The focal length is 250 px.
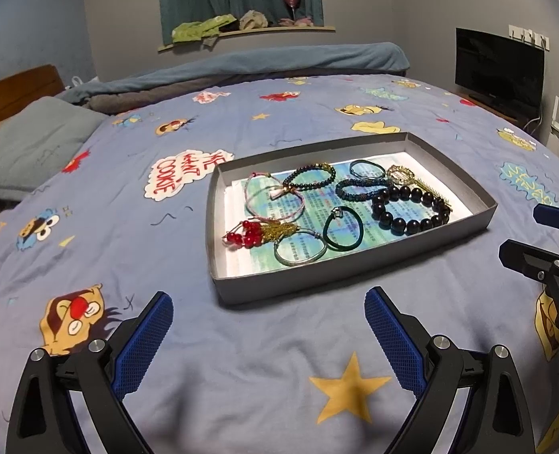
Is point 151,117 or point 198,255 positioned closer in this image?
point 198,255

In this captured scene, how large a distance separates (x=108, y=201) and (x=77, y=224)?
0.065 meters

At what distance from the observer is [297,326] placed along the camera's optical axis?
16.8 centimetres

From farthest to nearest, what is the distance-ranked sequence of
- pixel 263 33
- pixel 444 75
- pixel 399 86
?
pixel 263 33, pixel 444 75, pixel 399 86

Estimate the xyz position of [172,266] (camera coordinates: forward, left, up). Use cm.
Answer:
(22.3, 10.5, -3.9)

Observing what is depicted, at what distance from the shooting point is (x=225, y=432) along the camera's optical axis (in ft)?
0.360

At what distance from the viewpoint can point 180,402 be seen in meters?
0.123

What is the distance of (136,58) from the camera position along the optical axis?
1.522m

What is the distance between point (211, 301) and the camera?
0.190 metres

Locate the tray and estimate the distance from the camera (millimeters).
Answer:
(348, 272), 184 millimeters

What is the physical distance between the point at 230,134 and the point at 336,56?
876 millimetres

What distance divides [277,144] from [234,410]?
0.382 meters

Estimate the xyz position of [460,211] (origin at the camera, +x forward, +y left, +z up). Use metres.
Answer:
(0.230, -0.210, 0.017)

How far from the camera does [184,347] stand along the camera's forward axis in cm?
15.8

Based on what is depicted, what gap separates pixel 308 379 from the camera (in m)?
0.136

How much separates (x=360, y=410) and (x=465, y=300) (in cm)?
12.1

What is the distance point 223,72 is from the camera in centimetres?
92.6

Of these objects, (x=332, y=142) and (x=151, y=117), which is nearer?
(x=332, y=142)
